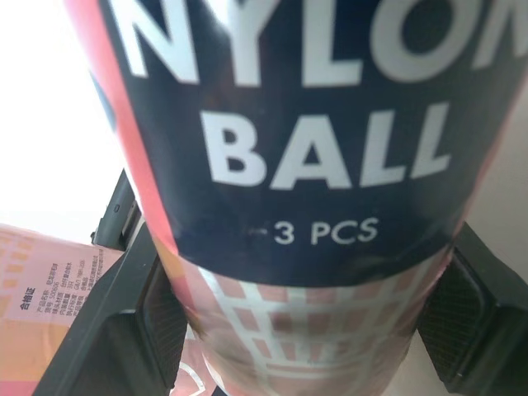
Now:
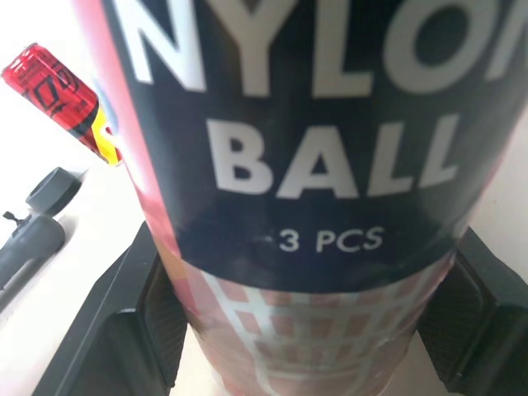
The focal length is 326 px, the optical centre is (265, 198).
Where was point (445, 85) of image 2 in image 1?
moved
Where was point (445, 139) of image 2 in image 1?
moved
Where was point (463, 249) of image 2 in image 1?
on the gripper
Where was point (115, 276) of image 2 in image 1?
on the gripper
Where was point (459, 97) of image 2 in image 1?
moved
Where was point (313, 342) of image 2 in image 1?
moved
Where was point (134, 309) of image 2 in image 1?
on the gripper
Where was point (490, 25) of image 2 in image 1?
moved
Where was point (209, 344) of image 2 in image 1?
on the gripper
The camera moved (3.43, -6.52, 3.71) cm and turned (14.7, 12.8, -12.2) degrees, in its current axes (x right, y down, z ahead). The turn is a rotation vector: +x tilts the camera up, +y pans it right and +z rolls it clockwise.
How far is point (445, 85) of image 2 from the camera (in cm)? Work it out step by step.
Same point in image 1: it moved, so can't triangulate
Estimated depth ≈ 3.9 cm
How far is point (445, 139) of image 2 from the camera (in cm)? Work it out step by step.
Same point in image 1: it moved, so can't triangulate
Estimated depth ≈ 4.3 cm
